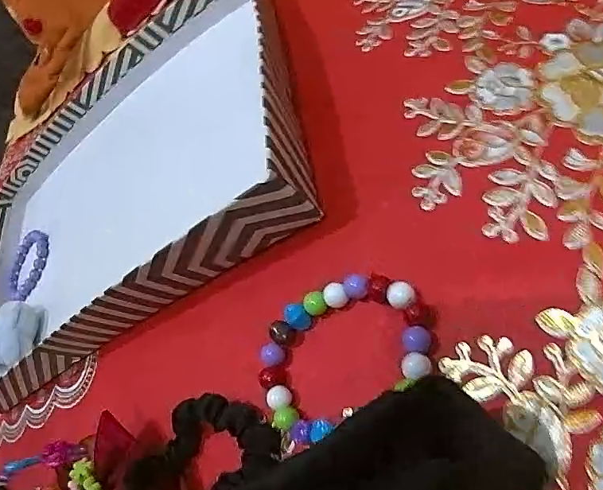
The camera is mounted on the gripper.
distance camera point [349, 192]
That's 20.9 cm.
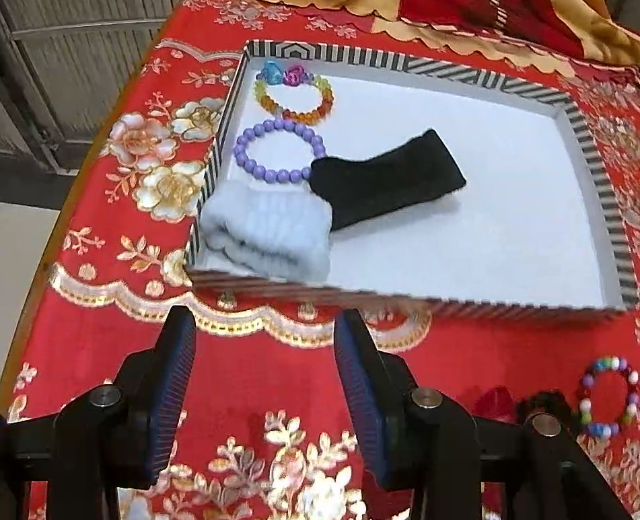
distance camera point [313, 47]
That's 33.6 cm.
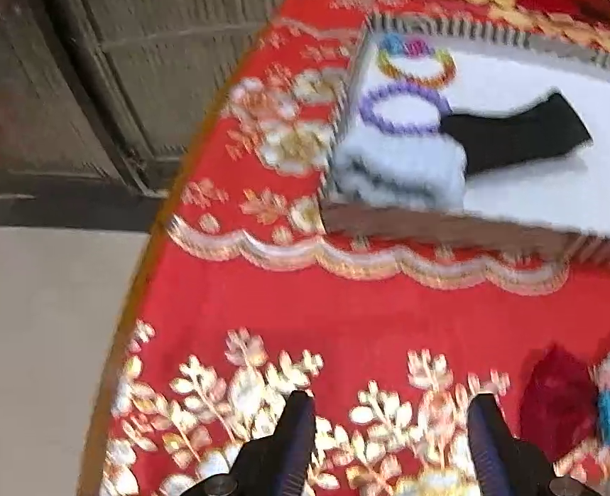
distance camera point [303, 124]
That's 33.8 cm.
